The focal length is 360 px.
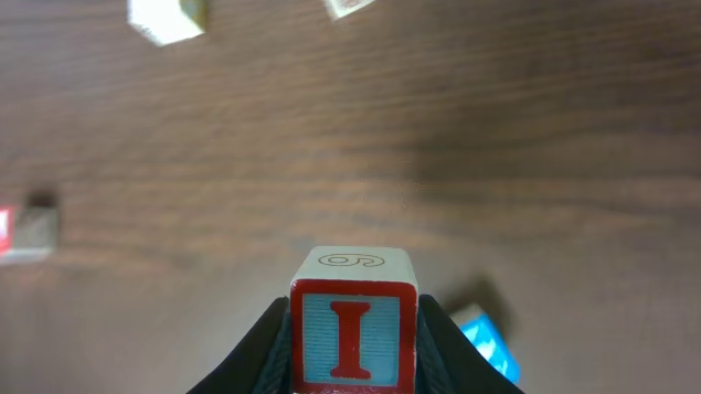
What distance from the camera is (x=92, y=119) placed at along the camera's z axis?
10.13 inches

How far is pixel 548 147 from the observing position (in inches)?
7.79

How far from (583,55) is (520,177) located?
0.08 metres

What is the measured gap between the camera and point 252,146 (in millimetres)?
231

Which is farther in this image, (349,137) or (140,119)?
(140,119)

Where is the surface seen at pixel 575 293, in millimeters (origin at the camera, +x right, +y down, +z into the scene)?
(118, 50, 187)

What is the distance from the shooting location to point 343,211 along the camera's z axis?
215 millimetres

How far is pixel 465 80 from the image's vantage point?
0.21 m

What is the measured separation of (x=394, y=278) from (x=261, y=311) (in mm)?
159

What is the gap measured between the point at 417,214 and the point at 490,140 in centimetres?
5.9

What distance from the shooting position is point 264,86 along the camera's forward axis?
0.23 meters

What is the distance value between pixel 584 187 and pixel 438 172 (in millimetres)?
77

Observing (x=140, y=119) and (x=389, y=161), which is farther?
(x=140, y=119)

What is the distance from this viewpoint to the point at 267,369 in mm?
68

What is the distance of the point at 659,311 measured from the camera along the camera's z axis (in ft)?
0.59

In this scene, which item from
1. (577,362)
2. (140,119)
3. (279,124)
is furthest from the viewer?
(140,119)

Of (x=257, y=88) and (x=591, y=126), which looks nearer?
(x=591, y=126)

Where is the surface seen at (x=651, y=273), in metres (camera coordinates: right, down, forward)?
(0.153, 0.039, 0.182)

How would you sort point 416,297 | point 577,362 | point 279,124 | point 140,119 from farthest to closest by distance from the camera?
point 140,119, point 279,124, point 577,362, point 416,297

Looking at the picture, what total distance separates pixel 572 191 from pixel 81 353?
32.1cm

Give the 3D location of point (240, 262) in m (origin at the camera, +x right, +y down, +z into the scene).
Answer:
(-0.069, 0.041, 0.223)

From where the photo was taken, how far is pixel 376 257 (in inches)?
3.98

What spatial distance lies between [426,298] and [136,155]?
237mm
